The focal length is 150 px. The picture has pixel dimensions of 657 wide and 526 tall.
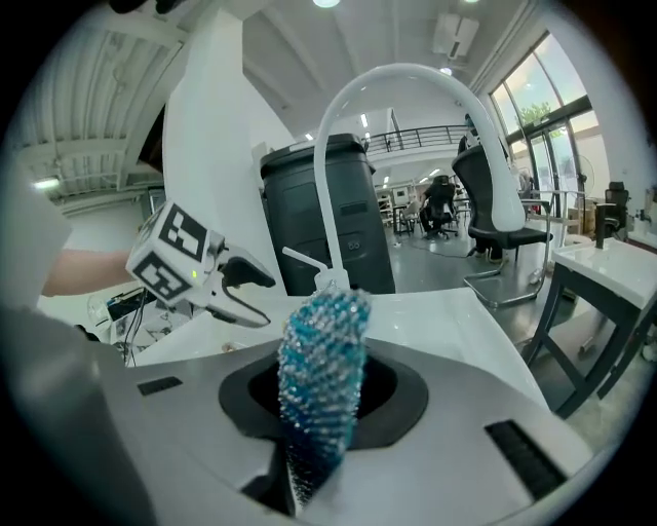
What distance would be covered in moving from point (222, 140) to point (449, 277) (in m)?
1.883

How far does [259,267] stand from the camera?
0.245 meters

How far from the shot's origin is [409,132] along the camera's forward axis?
3.846 meters

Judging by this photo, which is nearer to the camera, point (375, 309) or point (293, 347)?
point (293, 347)

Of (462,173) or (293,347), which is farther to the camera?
(462,173)

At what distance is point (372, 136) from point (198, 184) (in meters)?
5.886

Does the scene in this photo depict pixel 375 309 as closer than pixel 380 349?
No

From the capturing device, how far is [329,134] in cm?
17.3

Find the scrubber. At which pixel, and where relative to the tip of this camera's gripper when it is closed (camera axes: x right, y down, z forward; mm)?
[317, 360], offset (2, -10, -46)

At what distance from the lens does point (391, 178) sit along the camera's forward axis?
15.273ft

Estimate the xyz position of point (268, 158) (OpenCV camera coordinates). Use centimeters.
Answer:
(-25.9, -44.0, 57.2)

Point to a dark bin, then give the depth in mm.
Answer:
[355, 228], 671 mm

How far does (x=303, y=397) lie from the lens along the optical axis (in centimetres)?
5.5

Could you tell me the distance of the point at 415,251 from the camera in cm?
216.0

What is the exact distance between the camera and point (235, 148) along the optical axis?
19.28 inches

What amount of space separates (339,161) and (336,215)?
0.241 m

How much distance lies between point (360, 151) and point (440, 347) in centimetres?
76.9

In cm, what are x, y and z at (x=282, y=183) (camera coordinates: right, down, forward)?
(-20.8, -35.3, 64.8)

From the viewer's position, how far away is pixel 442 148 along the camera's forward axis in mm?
3596
